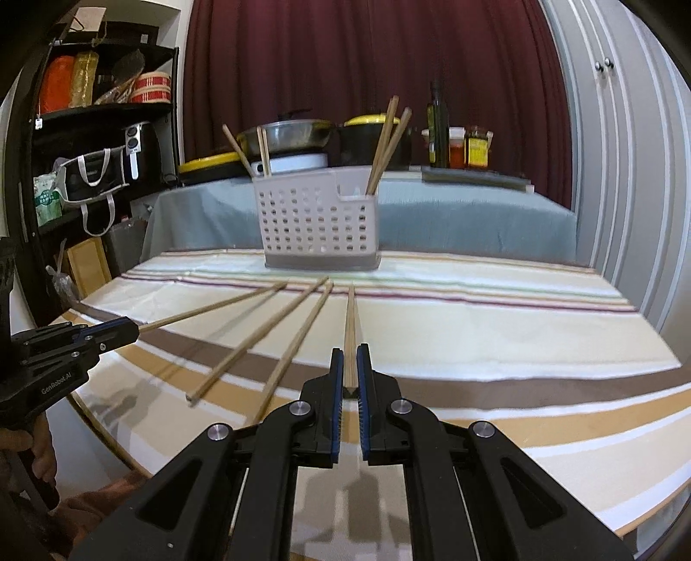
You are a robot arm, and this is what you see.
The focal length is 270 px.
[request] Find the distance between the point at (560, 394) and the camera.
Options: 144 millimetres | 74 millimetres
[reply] 144 millimetres
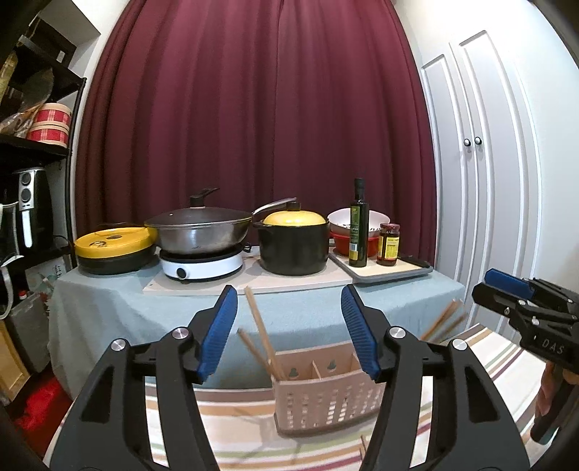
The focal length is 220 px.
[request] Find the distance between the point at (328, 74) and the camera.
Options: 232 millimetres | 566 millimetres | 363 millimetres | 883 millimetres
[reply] 883 millimetres
